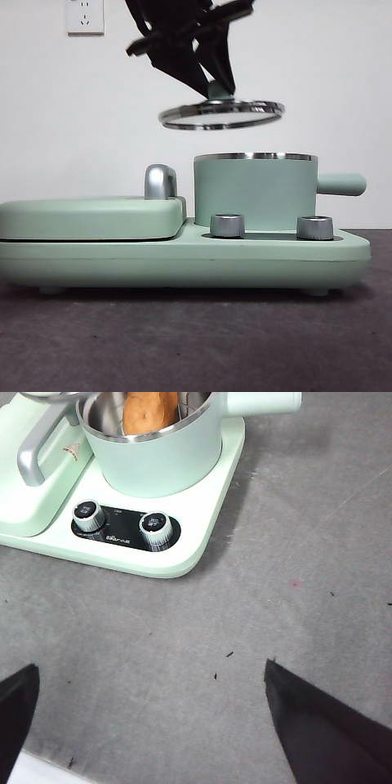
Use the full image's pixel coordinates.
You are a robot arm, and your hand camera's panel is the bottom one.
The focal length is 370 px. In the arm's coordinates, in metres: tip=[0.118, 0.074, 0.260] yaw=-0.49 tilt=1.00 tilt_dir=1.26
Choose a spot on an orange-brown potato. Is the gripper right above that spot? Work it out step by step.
Orange-brown potato: at (149, 412)
Where the gripper would land: (227, 779)
Gap right in the image ≈ -0.029 m
Gap up in the image ≈ 0.330 m
Image right, in the arm's axes = (cos(yaw), sin(yaw)) = (cos(-0.49), sin(-0.49)) = (0.882, -0.471)
Image up, in the arm's axes = (-sin(yaw), cos(yaw)) = (0.471, 0.882)
Move = gap right × image right + gap up × image up = -0.029 × (0.882, -0.471) + 0.330 × (0.471, 0.882) = (0.130, 0.305) m
Target = tip + move = (0.118, 0.074) + (0.130, 0.305) = (0.248, 0.379) m
Length of the move = √(0.130² + 0.305²) = 0.332 m
Lined up (within 0.02 m)? 0.332 ≥ 0.02, so no
